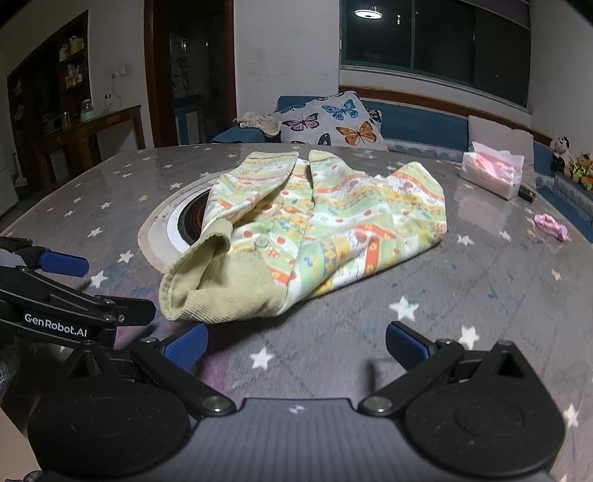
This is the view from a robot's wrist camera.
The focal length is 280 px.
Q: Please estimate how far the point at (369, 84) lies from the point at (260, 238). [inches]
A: Close to 93 in.
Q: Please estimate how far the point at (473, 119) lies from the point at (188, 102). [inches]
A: Close to 122 in.
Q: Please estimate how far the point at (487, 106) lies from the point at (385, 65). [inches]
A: Close to 42 in.
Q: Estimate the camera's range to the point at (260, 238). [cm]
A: It's 27 cm away.
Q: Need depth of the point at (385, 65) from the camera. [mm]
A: Around 2044 mm.
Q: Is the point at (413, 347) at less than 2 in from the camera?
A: No
